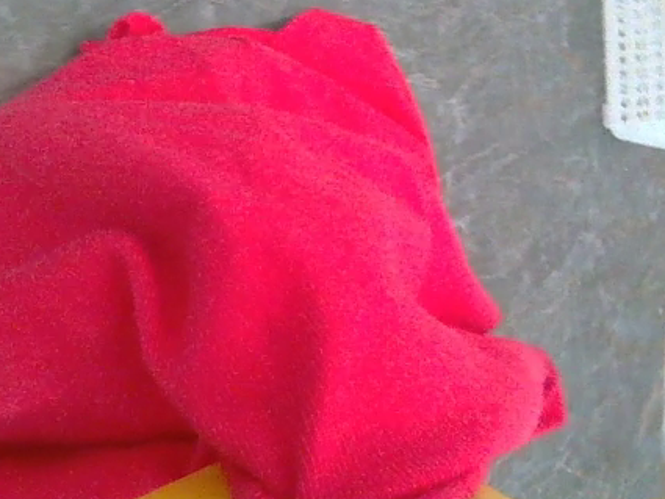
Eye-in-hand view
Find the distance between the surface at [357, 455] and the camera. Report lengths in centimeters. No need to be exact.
8
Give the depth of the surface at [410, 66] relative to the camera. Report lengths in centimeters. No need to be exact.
34
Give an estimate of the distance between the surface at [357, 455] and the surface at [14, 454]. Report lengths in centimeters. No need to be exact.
12
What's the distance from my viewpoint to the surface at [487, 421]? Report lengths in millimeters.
78
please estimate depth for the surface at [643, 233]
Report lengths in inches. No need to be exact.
23
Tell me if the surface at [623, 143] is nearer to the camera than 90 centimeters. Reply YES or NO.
YES.
